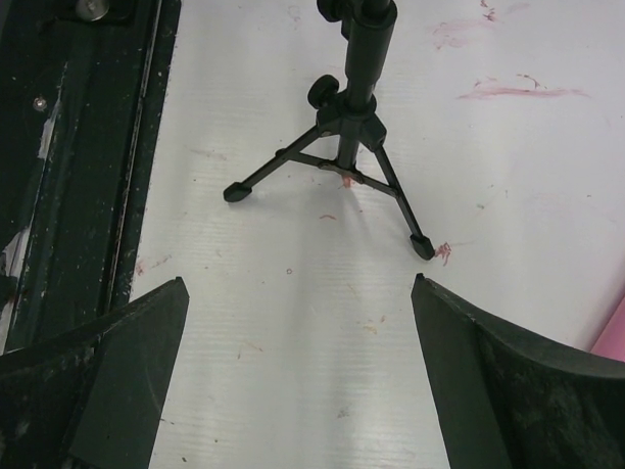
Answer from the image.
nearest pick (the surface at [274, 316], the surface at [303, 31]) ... surface at [274, 316]
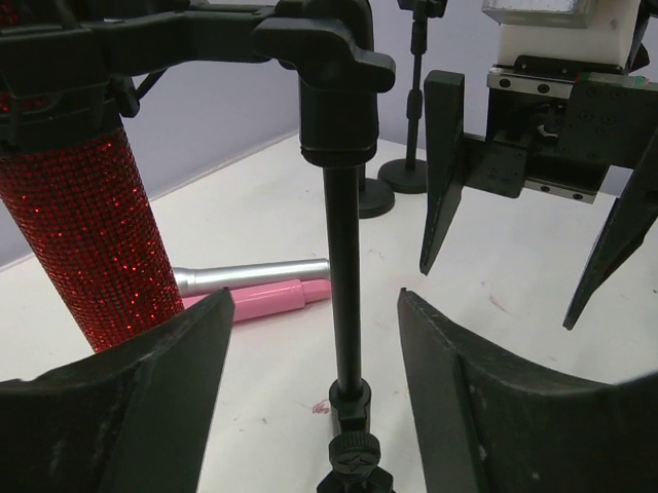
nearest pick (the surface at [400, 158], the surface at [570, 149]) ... surface at [570, 149]
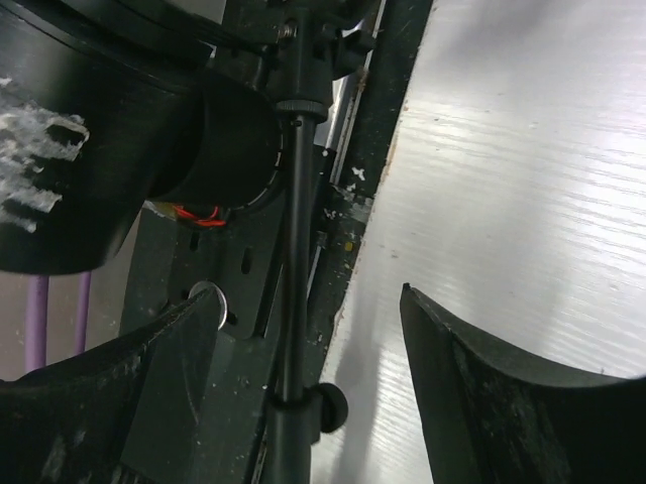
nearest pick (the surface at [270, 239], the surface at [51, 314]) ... surface at [270, 239]
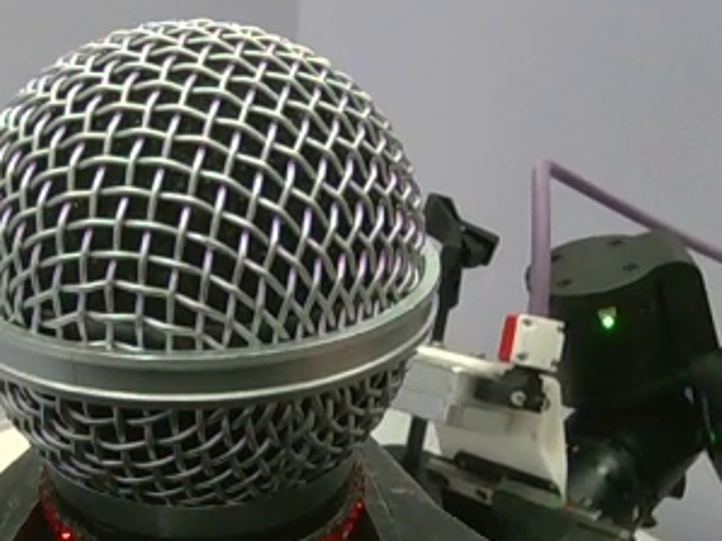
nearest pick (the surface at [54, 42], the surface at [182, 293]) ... surface at [182, 293]
